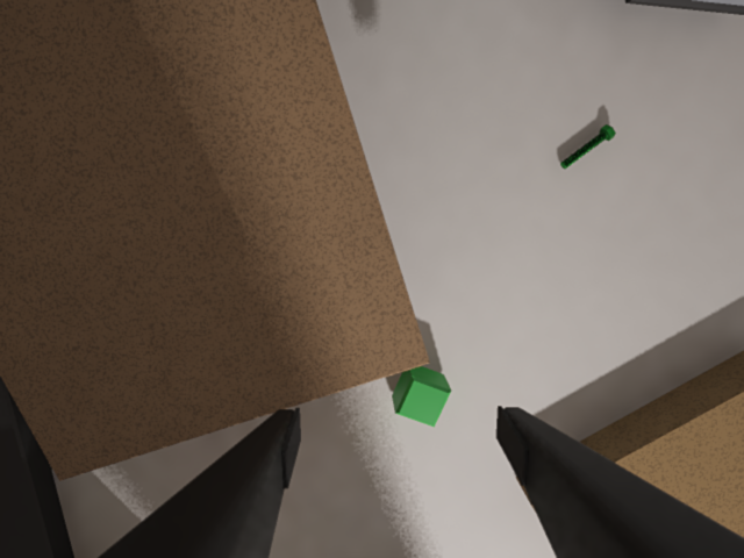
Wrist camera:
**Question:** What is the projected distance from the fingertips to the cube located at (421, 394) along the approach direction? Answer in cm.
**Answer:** About 6.2cm, forward only.

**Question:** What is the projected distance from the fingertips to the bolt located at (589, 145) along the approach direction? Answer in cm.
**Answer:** About 7.7cm, forward only.

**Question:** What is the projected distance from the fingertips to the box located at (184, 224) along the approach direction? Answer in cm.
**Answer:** About 2.6cm, forward only.

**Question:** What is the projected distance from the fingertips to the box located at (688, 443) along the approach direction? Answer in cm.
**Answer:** About 6.4cm, forward only.

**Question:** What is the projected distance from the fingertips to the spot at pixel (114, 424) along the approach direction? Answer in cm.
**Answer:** About 2.7cm, forward only.

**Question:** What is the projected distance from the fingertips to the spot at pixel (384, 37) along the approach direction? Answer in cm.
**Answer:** About 7.8cm, forward only.

